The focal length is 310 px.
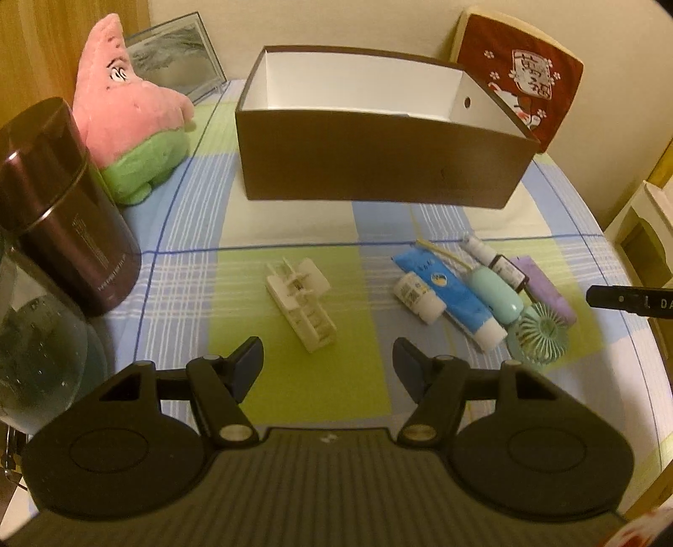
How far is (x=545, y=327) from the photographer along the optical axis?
0.809 feet

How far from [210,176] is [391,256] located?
24.9 cm

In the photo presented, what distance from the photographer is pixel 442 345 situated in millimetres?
271

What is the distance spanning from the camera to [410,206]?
369mm

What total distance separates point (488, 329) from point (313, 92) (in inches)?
17.51

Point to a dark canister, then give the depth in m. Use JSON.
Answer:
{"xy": [67, 206], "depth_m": 0.170}

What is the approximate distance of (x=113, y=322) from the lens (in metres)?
0.254

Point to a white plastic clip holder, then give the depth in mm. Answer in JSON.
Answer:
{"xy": [301, 303], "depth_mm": 247}

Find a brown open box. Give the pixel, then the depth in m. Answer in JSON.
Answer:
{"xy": [374, 168], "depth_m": 0.324}

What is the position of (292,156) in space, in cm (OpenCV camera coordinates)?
(-3.6, -11.4, 30.5)

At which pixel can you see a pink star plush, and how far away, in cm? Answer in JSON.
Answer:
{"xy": [126, 110], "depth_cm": 25.4}

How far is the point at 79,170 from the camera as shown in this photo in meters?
0.175

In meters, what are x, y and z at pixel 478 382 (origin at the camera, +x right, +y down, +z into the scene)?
(0.047, 0.035, 0.086)

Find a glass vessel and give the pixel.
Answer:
(38, 337)

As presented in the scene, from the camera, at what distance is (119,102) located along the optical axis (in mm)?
248

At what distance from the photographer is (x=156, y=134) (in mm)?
293

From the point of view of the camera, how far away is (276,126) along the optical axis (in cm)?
27.2

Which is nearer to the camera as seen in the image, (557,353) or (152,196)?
(557,353)

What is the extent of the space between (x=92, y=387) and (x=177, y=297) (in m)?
0.124

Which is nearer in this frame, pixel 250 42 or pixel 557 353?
pixel 557 353

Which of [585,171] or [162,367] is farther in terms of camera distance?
[585,171]

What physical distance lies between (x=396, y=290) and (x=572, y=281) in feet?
0.856
